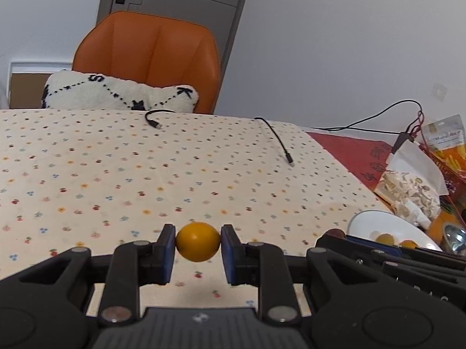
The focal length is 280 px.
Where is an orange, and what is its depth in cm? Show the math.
Location: (197, 240)
Edge pixels: (178, 232), (217, 251)
Size in pixels = sqrt((217 - 178)**2 + (251 - 232)**2) = 43 px
Actual size ~ 2.2 cm
Distance = focal length * actual size / size in pixels = 280 * 2.2 / 43 = 14.3 cm
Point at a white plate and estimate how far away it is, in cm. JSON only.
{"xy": [367, 225], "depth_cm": 31.3}
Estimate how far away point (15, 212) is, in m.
0.233
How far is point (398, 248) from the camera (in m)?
0.154
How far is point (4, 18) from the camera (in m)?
1.119
